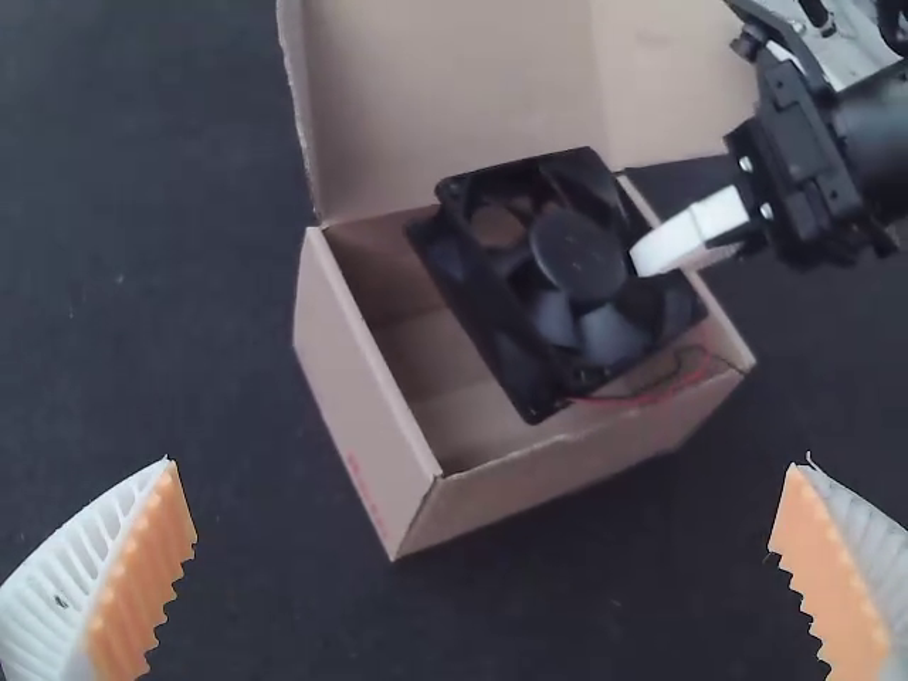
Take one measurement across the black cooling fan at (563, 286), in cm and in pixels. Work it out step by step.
Actual size ~ 9.2 cm
Endpoints: (486, 170), (620, 372)
Apparent size = sqrt((620 - 486)**2 + (372 - 170)**2) = 242 px
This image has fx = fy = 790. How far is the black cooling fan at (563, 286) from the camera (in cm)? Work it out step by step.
Depth = focal length * actual size / apparent size = 790 * 9.2 / 242 = 30.0 cm
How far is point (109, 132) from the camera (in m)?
0.441
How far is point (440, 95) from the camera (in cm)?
33.8
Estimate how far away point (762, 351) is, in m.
0.496
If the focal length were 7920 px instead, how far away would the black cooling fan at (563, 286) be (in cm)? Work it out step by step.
Depth = focal length * actual size / apparent size = 7920 * 9.2 / 242 = 301.1 cm
